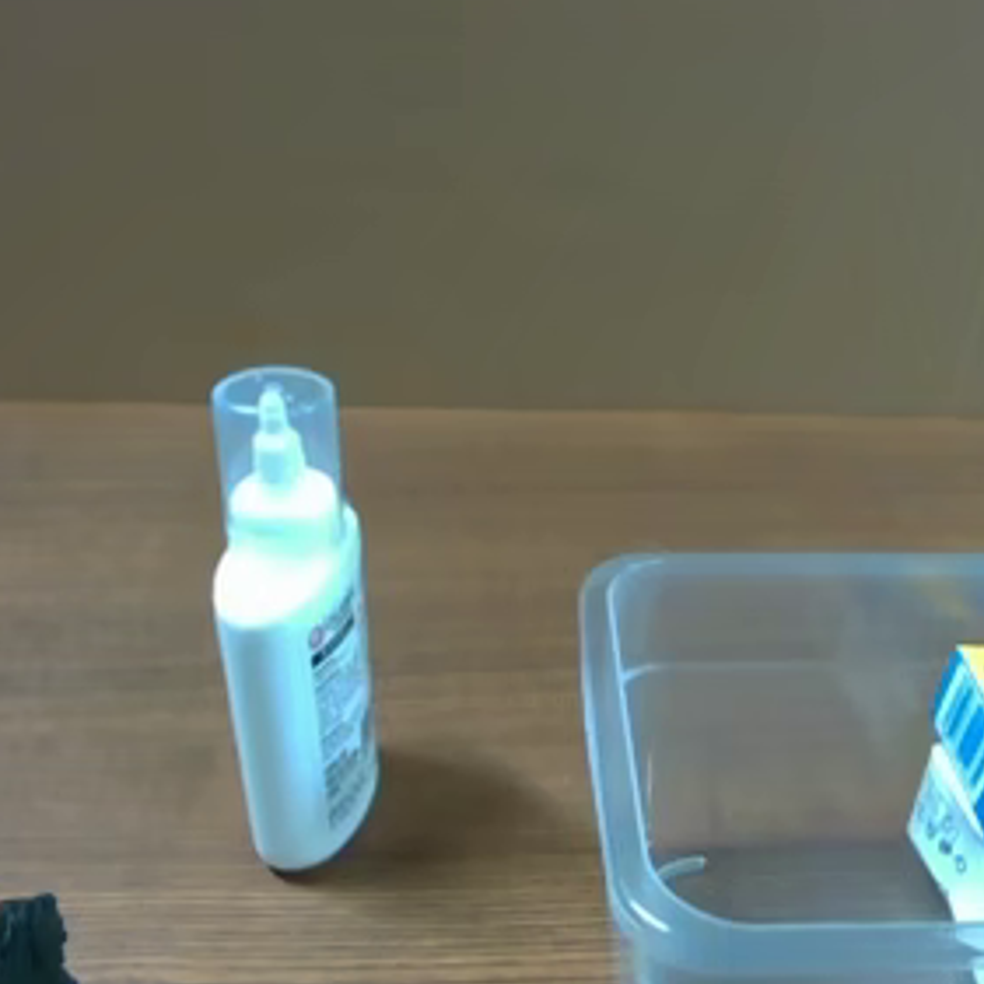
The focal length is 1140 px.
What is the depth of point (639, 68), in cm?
53.8
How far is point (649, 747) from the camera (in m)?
0.324
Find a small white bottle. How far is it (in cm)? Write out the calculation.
Position in the image: (288, 572)
Endpoints: (219, 624), (362, 613)
Span in the image = √((362 − 219)² + (624 − 613)²) = 143 px
Physical span ≈ 3.8 cm
Distance from the camera = focal length × physical span ÷ span in the image = 1140 × 3.8 ÷ 143 = 30.3 cm
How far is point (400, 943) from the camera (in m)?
0.311
